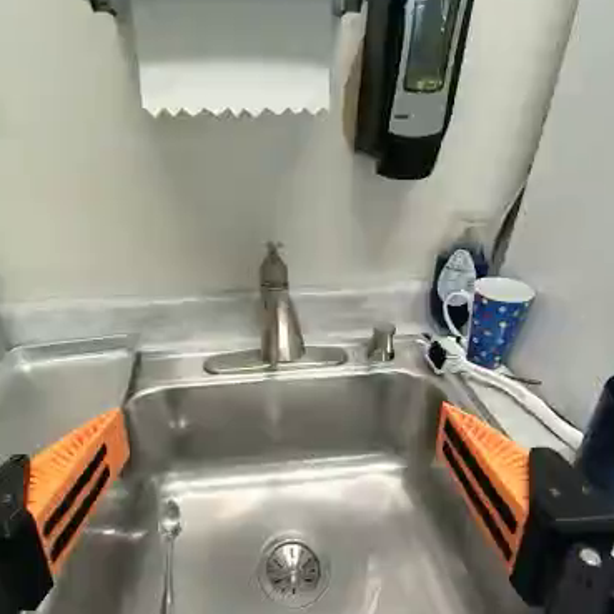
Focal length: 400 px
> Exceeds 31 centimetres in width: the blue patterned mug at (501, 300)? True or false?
false
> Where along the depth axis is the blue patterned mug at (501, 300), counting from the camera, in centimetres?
61.4 centimetres
